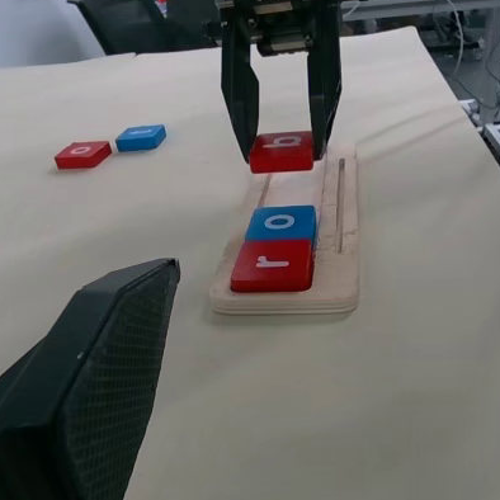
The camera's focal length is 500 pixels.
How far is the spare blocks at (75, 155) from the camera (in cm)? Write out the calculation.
True span ≈ 3.8 cm
Edges: (55, 155), (109, 155)
Apparent span = 109 - 55 = 54 px
Depth = focal length × true span / apparent span = 500 × 3.8 / 54 = 35.2 cm
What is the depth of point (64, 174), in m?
0.36
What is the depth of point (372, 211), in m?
0.27
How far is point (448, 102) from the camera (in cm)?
42.1
